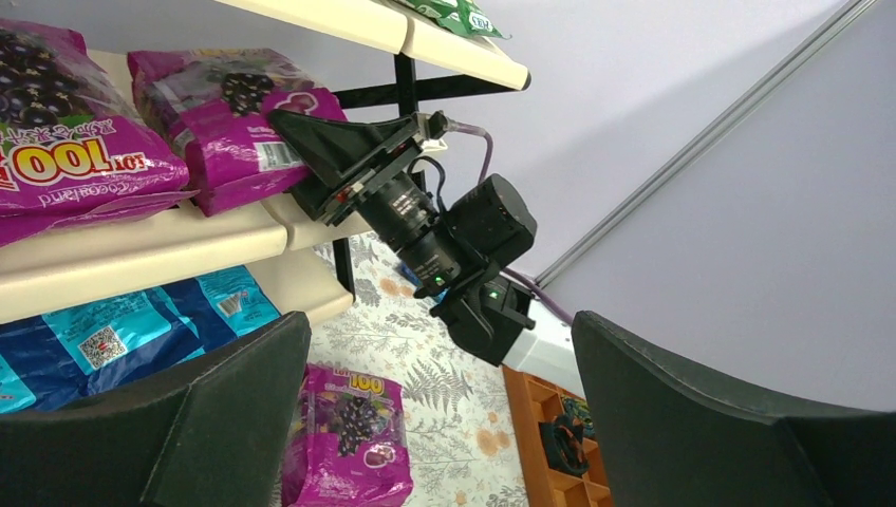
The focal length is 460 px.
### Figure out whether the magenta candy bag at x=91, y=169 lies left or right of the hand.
Left

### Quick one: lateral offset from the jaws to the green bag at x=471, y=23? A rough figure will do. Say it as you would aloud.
Right one inch

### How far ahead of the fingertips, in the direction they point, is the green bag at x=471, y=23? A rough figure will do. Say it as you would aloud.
Fifteen inches

